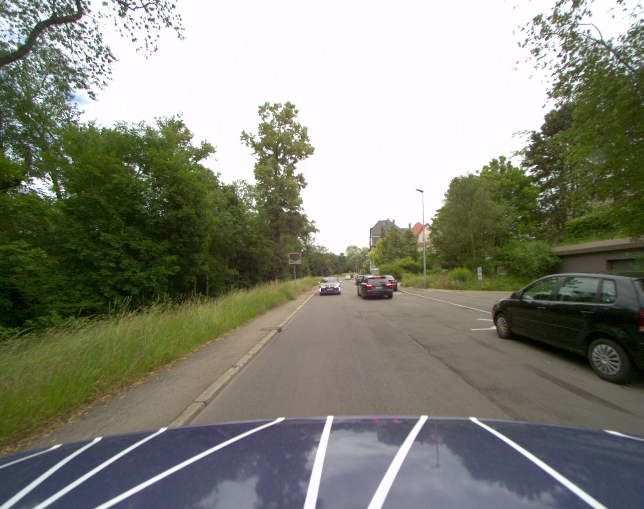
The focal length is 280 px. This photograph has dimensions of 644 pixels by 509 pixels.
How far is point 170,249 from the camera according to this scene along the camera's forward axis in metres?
17.5

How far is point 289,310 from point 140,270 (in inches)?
372

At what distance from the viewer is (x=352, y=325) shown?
879cm

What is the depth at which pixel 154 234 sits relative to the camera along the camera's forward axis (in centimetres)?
1723

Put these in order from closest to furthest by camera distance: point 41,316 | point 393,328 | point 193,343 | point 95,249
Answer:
point 193,343 < point 393,328 < point 41,316 < point 95,249

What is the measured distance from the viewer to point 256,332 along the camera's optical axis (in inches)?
328

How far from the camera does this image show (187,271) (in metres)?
19.9

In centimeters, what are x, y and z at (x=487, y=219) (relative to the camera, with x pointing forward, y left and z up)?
(2109, -1269, 262)

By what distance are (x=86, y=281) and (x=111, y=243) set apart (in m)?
2.14

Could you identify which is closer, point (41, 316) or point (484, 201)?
point (41, 316)

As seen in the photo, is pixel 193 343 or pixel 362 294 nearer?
pixel 193 343

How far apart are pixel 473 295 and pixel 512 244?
9.81 m

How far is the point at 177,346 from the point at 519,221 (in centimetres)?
2778

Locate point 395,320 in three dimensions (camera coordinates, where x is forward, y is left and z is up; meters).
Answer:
(9.19, -2.51, -2.26)

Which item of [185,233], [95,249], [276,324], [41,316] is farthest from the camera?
[185,233]

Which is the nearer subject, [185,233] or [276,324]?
[276,324]

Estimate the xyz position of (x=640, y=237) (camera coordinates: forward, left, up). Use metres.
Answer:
(7.78, -9.21, 0.49)

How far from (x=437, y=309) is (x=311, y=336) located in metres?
6.42

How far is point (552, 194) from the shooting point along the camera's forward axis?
2898 centimetres

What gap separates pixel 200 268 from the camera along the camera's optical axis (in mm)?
21254

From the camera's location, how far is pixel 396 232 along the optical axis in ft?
190

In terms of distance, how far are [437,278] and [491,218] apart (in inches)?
270

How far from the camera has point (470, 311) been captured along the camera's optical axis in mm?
10581
